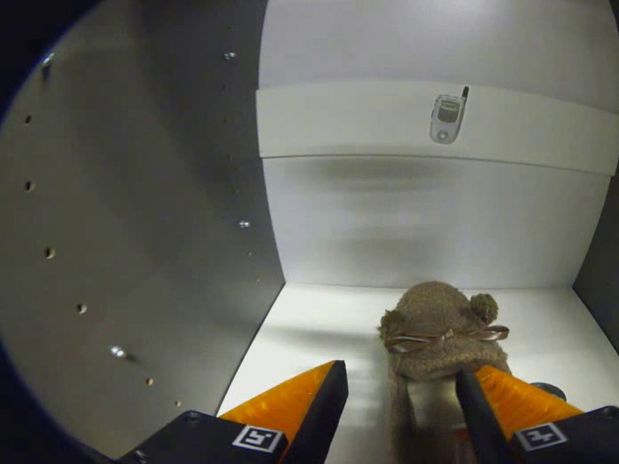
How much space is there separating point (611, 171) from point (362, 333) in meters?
0.298

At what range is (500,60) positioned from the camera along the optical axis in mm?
159

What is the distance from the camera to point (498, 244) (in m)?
0.230

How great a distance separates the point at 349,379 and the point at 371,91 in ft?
0.834

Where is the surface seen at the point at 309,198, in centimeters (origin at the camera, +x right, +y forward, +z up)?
(-0.1, 26.4, 3.4)

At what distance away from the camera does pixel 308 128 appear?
0.771 feet

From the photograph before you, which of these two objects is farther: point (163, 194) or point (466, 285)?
point (466, 285)

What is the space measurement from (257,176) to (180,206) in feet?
0.322

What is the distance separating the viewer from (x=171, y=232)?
16.5 cm

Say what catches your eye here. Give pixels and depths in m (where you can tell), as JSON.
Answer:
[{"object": "shoe cabinet", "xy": [309, 329], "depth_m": 0.245}, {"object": "horizontal rail", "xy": [345, 120], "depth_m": 0.223}, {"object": "cell phone", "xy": [450, 117], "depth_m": 0.196}, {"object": "brown fuzzy slipper", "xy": [438, 339]}]

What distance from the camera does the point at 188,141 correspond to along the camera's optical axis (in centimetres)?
17.1

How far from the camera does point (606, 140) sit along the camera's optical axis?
0.146m

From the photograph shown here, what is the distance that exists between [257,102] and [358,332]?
0.246 m

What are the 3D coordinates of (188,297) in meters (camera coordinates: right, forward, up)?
(-0.081, 0.174, -0.045)

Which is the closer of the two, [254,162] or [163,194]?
[163,194]

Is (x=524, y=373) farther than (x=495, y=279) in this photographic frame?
No

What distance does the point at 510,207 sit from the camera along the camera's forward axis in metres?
0.211

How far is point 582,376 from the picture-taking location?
0.122 metres
